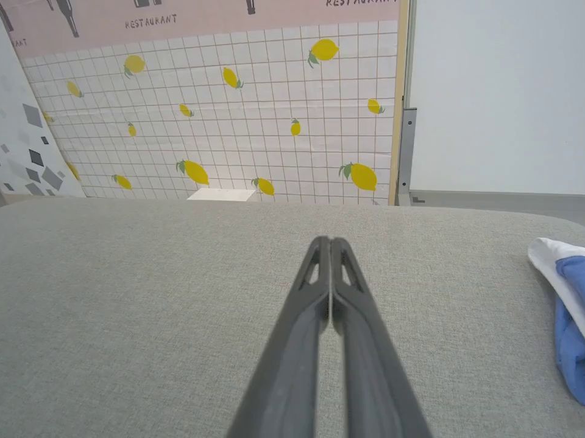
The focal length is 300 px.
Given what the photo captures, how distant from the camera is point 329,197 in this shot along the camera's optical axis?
98.1 centimetres

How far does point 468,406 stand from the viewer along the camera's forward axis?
187 mm

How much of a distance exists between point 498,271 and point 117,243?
1.502 feet

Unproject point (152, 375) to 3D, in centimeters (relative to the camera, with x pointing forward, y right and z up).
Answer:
(23.9, -10.7, -12.1)

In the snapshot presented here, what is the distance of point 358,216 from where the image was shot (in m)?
0.409

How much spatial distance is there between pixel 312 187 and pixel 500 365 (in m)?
0.809

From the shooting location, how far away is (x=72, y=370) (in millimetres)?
253

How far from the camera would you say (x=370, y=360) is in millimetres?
63

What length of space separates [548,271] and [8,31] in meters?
1.543

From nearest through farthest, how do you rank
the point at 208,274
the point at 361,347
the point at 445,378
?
the point at 361,347, the point at 445,378, the point at 208,274

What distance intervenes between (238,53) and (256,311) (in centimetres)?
78.9

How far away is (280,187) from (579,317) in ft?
2.883

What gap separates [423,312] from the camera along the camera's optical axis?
0.254m

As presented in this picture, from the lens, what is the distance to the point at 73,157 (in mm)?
1234

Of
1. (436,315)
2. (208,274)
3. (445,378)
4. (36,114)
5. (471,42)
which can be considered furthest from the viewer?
(36,114)

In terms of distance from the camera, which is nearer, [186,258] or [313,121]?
[186,258]

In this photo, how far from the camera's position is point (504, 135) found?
86.2 cm

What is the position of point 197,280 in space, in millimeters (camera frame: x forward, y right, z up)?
(325, -99, -64)

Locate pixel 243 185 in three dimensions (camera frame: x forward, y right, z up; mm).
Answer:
(1062, -168, 114)

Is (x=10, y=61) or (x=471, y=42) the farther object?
(x=10, y=61)

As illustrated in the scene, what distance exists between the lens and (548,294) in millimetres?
255

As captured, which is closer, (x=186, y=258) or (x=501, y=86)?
(x=186, y=258)

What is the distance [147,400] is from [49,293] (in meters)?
0.202
